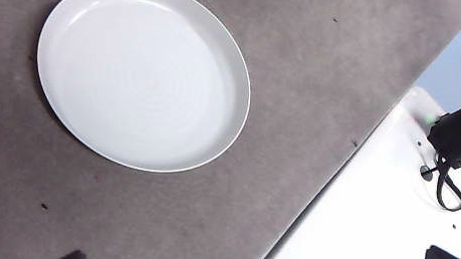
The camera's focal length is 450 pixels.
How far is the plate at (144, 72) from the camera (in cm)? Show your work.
Physical size ~ 18.9 cm
Edge pixels: (44, 25), (243, 125)
Apparent size = sqrt((243 - 44)**2 + (125 - 25)**2) = 223 px
Depth = focal length * physical size / apparent size = 450 * 18.9 / 223 = 38.1 cm
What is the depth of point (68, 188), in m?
0.35
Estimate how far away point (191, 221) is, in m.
0.39
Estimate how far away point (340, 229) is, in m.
0.47
